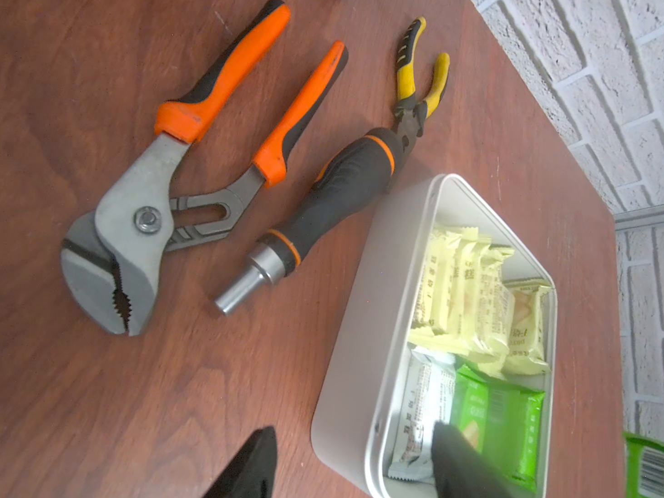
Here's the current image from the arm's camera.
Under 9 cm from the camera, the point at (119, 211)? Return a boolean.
false

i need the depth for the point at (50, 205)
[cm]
approx. 13.4 cm

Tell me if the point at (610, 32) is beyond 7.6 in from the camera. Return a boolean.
true

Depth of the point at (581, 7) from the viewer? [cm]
approx. 36.0 cm

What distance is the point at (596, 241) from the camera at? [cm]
approx. 54.5 cm

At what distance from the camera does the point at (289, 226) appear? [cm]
approx. 16.6 cm

